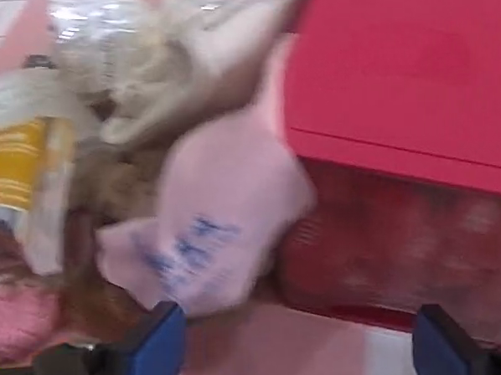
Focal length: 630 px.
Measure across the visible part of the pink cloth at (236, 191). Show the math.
Actual span ≈ 5.1 cm
Edge pixels: (178, 140), (283, 232)
Span in the image = √((283 - 178)² + (232 - 140)²) = 140 px
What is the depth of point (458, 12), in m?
0.250
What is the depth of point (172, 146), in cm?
27.2
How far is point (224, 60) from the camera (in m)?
0.237
